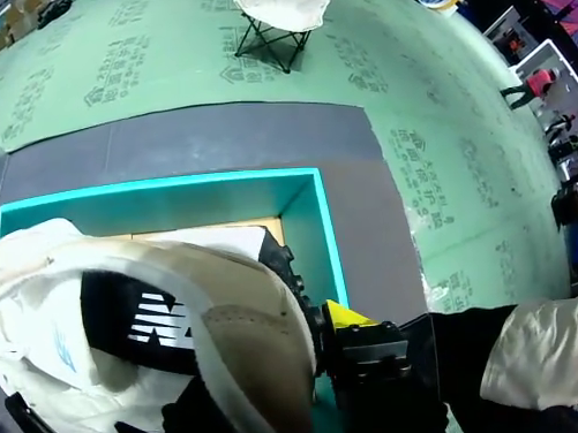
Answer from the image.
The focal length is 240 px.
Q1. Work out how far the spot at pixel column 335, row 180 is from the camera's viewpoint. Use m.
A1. The camera is 0.40 metres from the spot at pixel column 335, row 180.

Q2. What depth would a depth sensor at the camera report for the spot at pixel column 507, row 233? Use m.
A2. Approximately 1.71 metres.

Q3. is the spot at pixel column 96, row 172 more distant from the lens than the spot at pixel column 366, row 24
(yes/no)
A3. No.

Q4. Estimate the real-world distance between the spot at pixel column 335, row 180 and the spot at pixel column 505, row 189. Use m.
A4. 2.79 metres or so.

